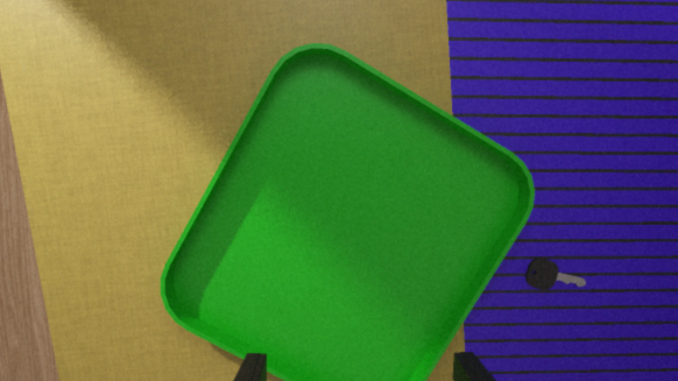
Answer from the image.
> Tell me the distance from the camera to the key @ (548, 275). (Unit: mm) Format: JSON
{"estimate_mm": 336}
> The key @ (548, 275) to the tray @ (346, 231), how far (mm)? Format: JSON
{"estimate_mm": 174}
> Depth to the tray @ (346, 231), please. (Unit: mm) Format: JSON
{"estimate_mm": 324}
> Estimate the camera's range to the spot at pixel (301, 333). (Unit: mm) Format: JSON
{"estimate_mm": 331}
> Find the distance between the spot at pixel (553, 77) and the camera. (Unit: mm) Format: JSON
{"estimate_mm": 322}
